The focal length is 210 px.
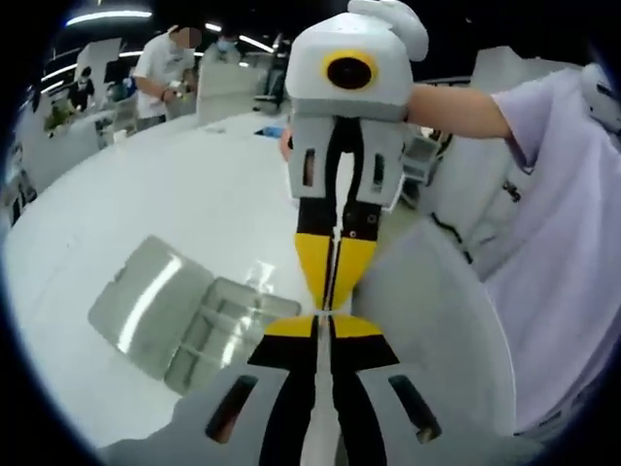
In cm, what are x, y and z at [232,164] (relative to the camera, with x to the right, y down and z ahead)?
(-27.8, -19.6, 60.2)

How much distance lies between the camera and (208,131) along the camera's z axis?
852mm

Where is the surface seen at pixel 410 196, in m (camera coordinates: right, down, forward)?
(1.253, -0.398, 2.605)

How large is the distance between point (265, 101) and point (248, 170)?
1443mm

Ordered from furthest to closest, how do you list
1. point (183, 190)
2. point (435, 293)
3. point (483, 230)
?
point (483, 230)
point (183, 190)
point (435, 293)

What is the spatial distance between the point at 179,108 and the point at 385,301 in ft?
5.163

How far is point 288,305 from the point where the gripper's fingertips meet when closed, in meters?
0.124

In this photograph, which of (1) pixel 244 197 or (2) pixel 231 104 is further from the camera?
(2) pixel 231 104

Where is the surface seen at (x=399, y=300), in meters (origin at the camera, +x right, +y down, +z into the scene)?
(0.114, 0.106, 0.265)

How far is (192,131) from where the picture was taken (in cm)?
82.8

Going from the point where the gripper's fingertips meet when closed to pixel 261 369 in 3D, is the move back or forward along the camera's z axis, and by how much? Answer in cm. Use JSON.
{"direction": "back", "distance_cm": 6.9}

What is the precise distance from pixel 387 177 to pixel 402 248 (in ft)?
0.702

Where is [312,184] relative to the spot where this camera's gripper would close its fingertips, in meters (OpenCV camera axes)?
(-0.001, -0.076, 0.002)

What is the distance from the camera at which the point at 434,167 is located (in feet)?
7.992

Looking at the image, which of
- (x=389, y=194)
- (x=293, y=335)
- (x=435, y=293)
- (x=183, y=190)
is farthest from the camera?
(x=183, y=190)

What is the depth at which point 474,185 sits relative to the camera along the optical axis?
70.13 inches

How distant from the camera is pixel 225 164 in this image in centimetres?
59.3

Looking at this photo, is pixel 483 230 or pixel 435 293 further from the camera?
pixel 483 230

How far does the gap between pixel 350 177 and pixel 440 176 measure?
226.3 cm

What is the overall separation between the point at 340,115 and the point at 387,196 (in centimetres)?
6.2

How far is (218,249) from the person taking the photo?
334mm

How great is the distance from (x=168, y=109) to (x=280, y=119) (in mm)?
827

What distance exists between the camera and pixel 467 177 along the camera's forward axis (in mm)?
1906

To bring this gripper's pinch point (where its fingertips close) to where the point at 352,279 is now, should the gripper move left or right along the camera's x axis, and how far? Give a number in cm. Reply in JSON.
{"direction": "right", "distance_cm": 2.3}

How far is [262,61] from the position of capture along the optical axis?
3.770 meters

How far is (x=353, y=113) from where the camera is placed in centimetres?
11.7
